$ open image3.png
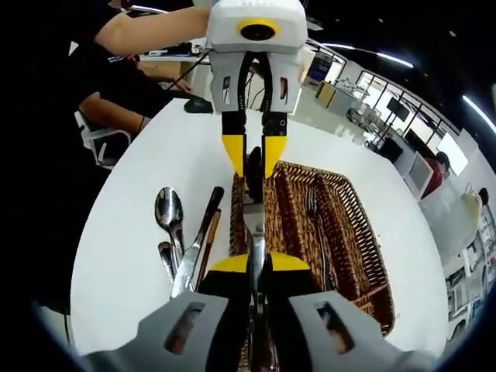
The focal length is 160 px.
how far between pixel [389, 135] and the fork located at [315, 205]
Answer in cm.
444.5 centimetres.
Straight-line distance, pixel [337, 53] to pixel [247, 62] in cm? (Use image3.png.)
658.0 centimetres.
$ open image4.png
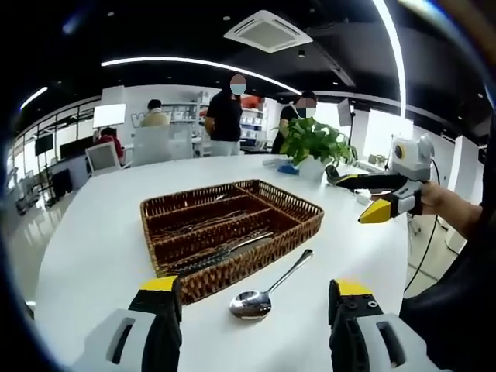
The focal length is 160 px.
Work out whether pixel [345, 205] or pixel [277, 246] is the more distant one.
Pixel [345, 205].
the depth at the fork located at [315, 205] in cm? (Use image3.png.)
30.2 centimetres.
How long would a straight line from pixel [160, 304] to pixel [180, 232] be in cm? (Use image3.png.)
10.7 centimetres.
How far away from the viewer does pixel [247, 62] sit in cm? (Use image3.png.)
12.1 centimetres.
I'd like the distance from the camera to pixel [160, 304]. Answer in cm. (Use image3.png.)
12.8 centimetres.
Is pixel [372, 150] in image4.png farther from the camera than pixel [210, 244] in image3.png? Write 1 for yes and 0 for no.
1
